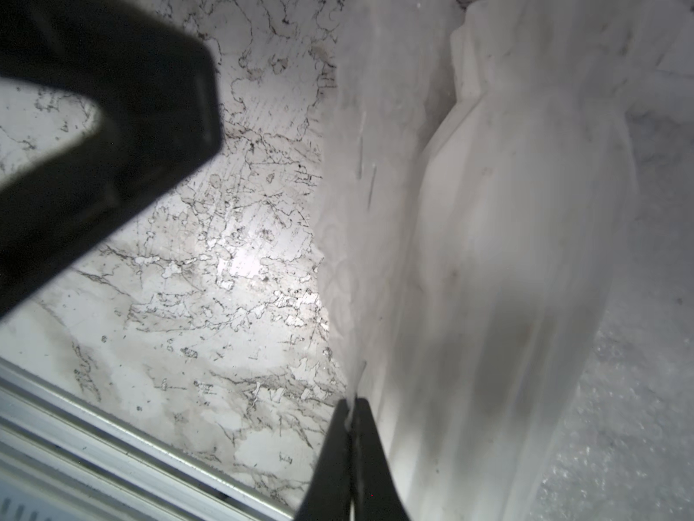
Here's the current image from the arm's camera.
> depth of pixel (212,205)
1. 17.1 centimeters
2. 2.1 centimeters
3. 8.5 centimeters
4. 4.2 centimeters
1
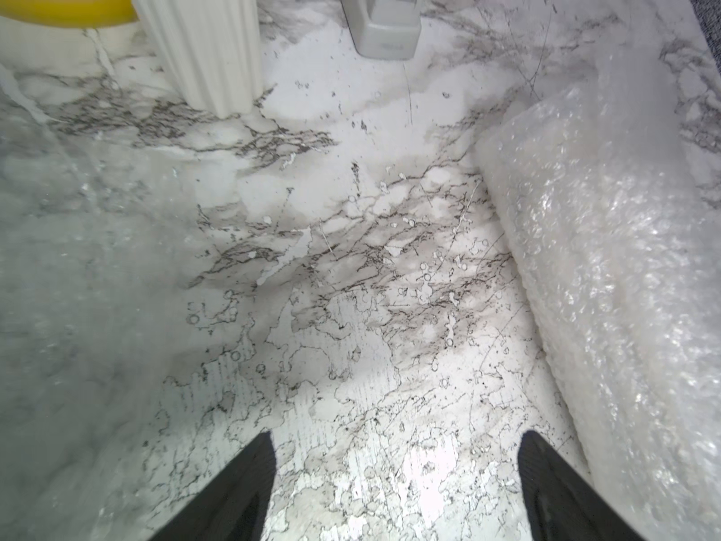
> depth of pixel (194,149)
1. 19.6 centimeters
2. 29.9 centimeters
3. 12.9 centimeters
1
